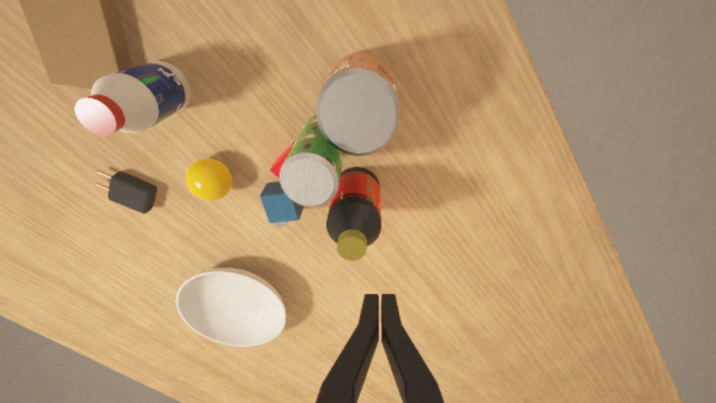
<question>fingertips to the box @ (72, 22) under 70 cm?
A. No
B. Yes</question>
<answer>B</answer>
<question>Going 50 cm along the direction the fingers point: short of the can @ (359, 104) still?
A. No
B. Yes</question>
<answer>A</answer>
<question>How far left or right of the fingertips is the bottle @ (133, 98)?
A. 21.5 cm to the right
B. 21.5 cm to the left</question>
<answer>B</answer>
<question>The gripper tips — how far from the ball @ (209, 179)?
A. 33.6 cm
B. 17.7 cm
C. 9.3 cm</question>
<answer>A</answer>
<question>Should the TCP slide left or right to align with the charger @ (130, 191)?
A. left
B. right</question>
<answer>A</answer>
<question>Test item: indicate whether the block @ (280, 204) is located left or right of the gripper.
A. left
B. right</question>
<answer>A</answer>
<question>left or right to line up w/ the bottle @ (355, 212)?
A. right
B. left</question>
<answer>B</answer>
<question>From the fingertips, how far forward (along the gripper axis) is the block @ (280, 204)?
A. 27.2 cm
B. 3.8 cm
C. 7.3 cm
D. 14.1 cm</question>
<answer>A</answer>
